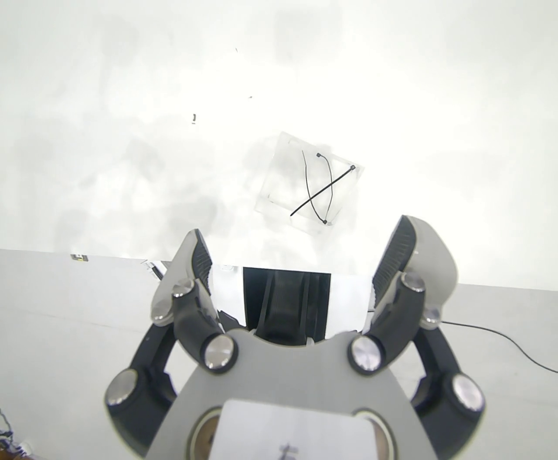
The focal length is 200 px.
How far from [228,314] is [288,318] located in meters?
0.254

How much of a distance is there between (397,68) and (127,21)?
0.303 metres

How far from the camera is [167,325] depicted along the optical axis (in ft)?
0.259

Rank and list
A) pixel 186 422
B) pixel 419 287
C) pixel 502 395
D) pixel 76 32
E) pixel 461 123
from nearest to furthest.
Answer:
pixel 186 422
pixel 419 287
pixel 461 123
pixel 76 32
pixel 502 395

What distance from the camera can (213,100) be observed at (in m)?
0.234

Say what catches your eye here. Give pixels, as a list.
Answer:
- clear tray (280, 173)

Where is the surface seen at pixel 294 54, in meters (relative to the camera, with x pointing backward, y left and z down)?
(-0.208, 0.002, -0.172)

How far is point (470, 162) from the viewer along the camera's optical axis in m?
0.220

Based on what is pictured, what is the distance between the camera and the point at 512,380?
114.5cm

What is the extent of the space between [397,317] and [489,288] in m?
1.366

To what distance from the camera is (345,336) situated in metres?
0.064

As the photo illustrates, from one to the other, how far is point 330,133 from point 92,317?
2.146 meters

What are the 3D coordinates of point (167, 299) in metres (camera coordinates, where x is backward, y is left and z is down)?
(-0.082, 0.054, 0.036)

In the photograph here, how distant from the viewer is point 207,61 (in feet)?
0.724

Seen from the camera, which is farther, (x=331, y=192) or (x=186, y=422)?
(x=331, y=192)

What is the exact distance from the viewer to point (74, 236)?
1.069 ft

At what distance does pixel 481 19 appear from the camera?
178 mm

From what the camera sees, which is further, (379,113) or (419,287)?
(379,113)
